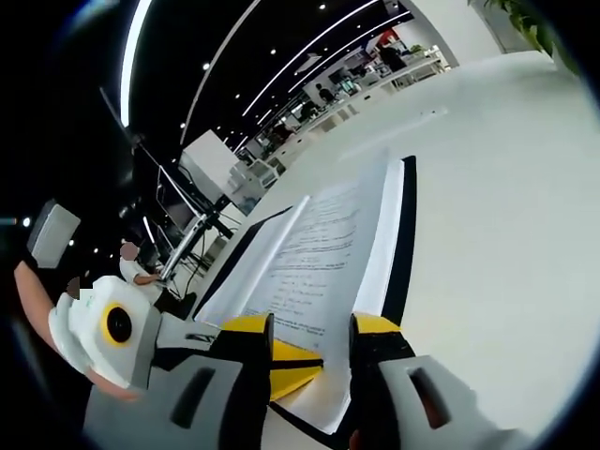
Camera-to-pixel <352, 288> range in m? Roughly is fine. Return JSON. Answer: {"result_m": 0.15}
Work out how far pixel <382, 367> is from the camera's viewpoint. In m, please. Roughly is fine. Return JSON. Answer: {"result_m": 0.06}
Compute the depth of pixel <384, 310> in camera coordinates. In m, please. Roughly is fine. Return JSON. Answer: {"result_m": 0.12}
How far is pixel <221, 157> from pixel <382, 367> in m? Roughly is fine. Return JSON. Answer: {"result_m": 4.95}
Report the depth difference of pixel <259, 115> with respect to pixel <380, 113>. In m, please. Roughly is fine. Return JSON. Answer: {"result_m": 4.31}
How far does pixel <259, 115> sit from pixel <384, 310> in m? Roughly is fine. Return JSON. Answer: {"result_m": 5.96}
Please report the distance between the lens and pixel <221, 157>. In m, please. Roughly is fine. Return JSON. Answer: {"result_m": 4.18}
i need the depth for pixel <257, 191>
In m, please. Roughly is fine. Return JSON. Answer: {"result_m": 3.74}
